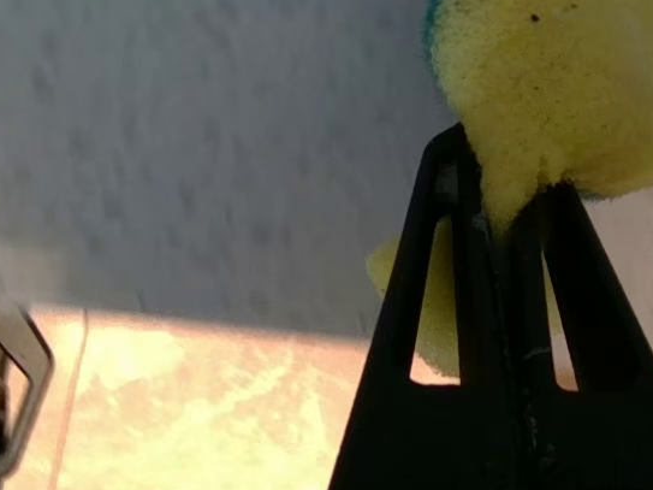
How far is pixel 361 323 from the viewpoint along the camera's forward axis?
16.4 centimetres

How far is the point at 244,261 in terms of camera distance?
153 millimetres

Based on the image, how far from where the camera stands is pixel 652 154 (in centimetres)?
11.2

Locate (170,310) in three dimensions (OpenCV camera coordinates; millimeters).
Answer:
(-29, 12, 153)

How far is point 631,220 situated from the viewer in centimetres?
17.4

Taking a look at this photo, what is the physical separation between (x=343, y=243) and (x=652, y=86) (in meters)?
0.069

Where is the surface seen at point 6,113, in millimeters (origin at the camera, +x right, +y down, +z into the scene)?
(-52, -22, 134)

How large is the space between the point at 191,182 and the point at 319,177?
0.024 meters

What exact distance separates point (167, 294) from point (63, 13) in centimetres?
5.3

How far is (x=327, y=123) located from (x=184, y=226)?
1.29 inches

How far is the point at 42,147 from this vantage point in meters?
0.137

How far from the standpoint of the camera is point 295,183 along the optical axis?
0.151m

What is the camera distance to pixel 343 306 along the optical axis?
16.2cm

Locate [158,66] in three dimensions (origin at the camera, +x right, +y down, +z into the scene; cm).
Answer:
(-2.9, -3.1, 13.8)

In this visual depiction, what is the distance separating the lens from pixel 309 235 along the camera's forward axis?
0.155m

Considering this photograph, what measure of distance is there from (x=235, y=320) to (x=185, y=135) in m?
0.038

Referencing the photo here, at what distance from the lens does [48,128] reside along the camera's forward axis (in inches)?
5.37

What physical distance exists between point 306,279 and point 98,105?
0.051 meters
